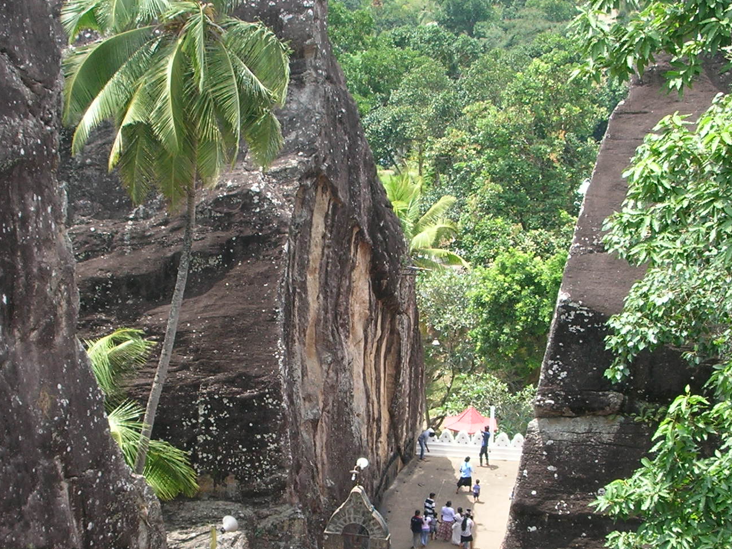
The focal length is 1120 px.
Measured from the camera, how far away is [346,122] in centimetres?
2131

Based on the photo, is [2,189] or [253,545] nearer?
[2,189]

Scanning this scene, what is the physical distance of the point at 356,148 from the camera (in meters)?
22.1

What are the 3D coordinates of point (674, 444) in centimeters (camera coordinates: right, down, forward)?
(231, 127, 842)

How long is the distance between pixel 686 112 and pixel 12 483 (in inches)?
349

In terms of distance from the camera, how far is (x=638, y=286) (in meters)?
9.52

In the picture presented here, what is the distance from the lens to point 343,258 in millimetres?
21276

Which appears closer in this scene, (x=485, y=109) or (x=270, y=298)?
(x=270, y=298)

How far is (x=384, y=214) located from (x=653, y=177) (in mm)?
16168

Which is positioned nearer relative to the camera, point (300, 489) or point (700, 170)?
point (700, 170)

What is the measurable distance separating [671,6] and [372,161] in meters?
16.2

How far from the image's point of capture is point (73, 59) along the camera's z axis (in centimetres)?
1472

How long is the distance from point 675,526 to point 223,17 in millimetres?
9659

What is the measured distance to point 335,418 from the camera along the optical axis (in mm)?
20478

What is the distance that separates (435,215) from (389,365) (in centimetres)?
1246

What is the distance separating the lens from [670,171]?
8.47m

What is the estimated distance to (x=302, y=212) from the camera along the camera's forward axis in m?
18.6

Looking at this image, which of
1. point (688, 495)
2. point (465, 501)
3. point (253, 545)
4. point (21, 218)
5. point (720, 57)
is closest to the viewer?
point (688, 495)

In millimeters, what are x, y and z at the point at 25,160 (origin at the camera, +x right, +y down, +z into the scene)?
(-2961, -993, 9659)

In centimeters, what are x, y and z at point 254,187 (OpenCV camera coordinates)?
(-182, -142, 1825)

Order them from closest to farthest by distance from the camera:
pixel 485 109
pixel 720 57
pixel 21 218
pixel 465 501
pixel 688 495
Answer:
pixel 688 495 < pixel 21 218 < pixel 720 57 < pixel 465 501 < pixel 485 109

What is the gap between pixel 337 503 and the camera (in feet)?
65.8

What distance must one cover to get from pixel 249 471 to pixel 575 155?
26190 millimetres
